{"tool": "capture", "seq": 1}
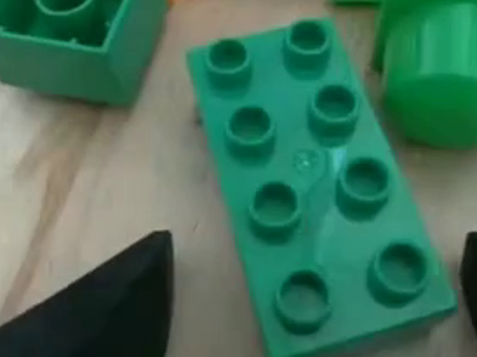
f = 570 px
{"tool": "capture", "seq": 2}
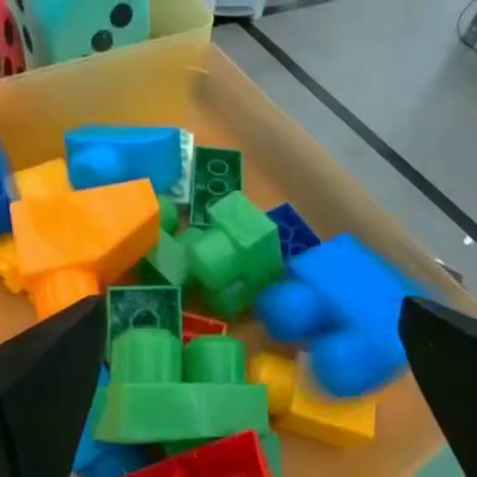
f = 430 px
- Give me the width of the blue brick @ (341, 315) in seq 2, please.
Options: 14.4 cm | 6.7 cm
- 6.7 cm
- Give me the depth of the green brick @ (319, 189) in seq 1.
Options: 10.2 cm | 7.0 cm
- 10.2 cm
